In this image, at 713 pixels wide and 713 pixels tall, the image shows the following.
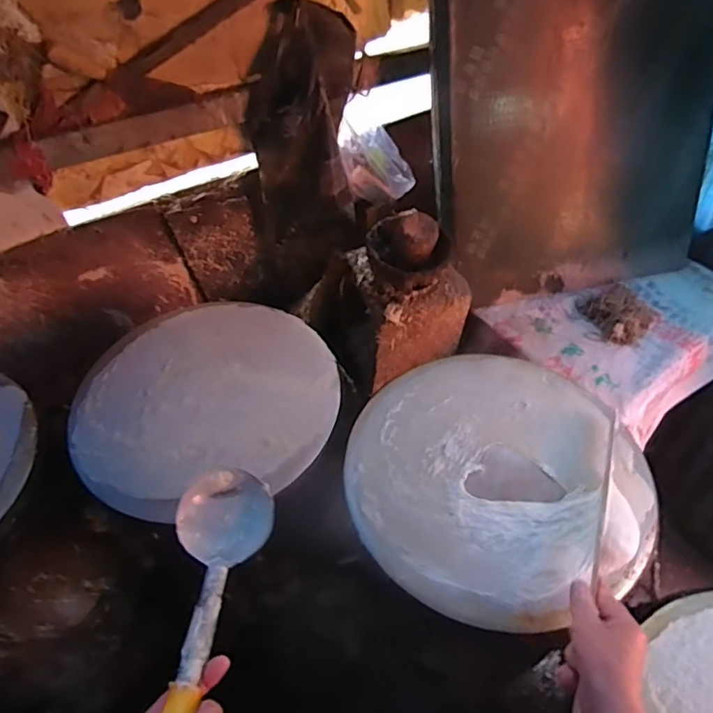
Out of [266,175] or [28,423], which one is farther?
[266,175]

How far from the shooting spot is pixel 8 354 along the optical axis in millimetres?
1019

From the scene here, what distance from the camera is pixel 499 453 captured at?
0.684 m

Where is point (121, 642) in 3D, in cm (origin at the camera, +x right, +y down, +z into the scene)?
(-46.5, 56.5, 105.5)

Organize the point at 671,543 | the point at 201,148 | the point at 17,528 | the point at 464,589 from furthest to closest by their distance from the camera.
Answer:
the point at 671,543
the point at 201,148
the point at 17,528
the point at 464,589

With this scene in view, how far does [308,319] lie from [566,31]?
66.4cm

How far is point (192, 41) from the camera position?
0.791m

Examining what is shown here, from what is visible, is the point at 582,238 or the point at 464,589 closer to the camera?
the point at 464,589

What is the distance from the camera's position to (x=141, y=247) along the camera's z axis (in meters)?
1.016

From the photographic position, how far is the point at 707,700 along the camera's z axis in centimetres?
54.1

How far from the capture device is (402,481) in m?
0.668

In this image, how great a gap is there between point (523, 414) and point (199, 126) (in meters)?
0.682

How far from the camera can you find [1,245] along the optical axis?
0.909m

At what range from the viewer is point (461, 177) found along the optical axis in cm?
93.9

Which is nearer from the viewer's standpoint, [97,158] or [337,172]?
[97,158]

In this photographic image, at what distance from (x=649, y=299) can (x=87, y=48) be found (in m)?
1.067

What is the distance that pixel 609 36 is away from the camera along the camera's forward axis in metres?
0.878

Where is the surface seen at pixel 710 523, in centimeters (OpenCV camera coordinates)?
(91.6, 43.3, 138.2)

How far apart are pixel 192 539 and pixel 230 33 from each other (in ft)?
2.399

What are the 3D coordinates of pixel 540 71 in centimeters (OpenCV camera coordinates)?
(30.2, -46.8, 87.7)

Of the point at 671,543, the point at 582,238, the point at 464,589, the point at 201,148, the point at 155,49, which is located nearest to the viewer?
the point at 464,589

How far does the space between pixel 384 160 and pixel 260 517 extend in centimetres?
75.5

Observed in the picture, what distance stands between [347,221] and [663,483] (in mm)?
1142
